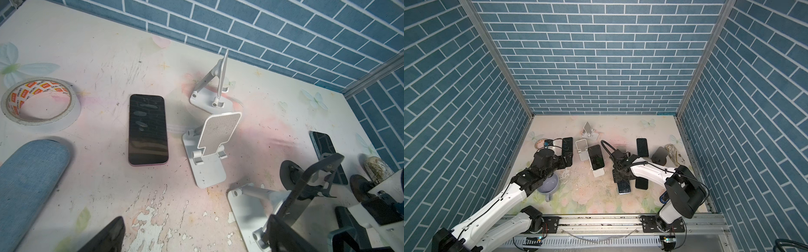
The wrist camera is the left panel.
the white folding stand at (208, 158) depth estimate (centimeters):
30
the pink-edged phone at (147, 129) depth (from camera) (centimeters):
28
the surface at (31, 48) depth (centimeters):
29
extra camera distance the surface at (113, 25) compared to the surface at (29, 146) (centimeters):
22
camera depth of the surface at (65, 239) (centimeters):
17
